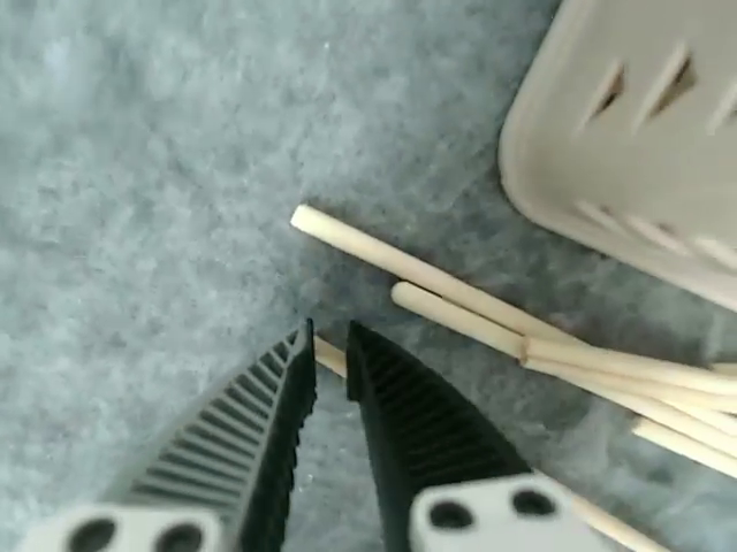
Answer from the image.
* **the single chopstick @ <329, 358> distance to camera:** 12.7 centimetres
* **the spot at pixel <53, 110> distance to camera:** 10.6 centimetres
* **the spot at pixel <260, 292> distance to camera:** 12.2 centimetres
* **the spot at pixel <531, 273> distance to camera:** 12.3 centimetres
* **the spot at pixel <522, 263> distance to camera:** 12.2 centimetres
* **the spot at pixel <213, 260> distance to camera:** 11.8 centimetres
